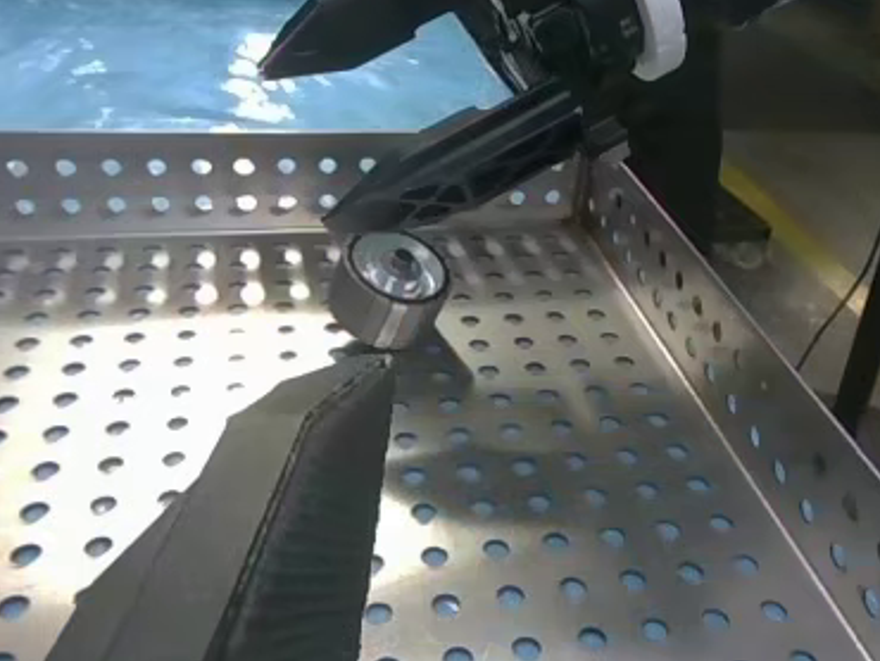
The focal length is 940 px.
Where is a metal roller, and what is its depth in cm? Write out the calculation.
Pixel: (391, 277)
Edges: (362, 339), (413, 237)
Size in the image = √((413 − 362)² + (339 − 237)²) = 114 px
True size ≈ 3.5 cm
Distance = focal length × true size / size in the image = 940 × 3.5 / 114 = 28.9 cm
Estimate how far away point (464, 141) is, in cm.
27.7
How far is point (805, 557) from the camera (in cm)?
22.8
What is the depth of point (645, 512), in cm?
23.8
